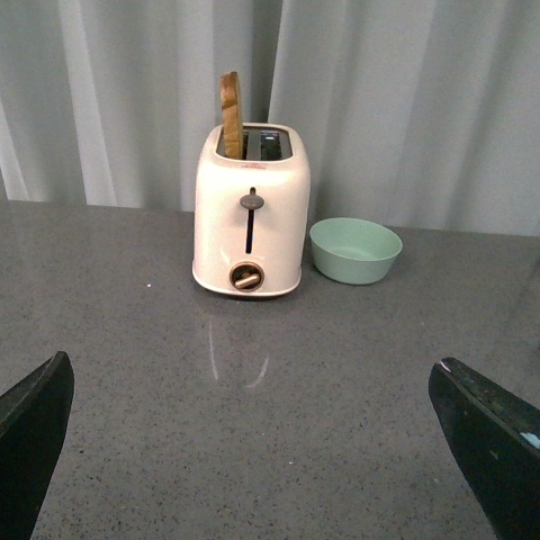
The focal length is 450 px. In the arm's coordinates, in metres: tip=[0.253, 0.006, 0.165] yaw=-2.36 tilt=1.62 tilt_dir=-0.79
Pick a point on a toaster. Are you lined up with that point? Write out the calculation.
Toaster: at (251, 199)
Going straight down, the gripper lands: below the image
Offset right in the image ≈ 0.038 m
Offset up in the image ≈ 0.360 m
Image right, in the arm's axes = (cos(yaw), sin(yaw)) = (cos(-2.36), sin(-2.36)) = (-0.710, -0.704)
Image up, in the arm's axes = (-sin(yaw), cos(yaw)) = (0.704, -0.710)
Move = offset right · image right + offset up · image up = 0.038 · (-0.710, -0.704) + 0.360 · (0.704, -0.710) = (0.226, -0.282) m
Goal = tip + move = (0.253, 0.006) + (0.226, -0.282) = (0.479, -0.276) m
Length of the move = √(0.226² + (-0.282)²) = 0.361 m
Lined up (within 0.02 m)? 0.361 ≥ 0.02, so no
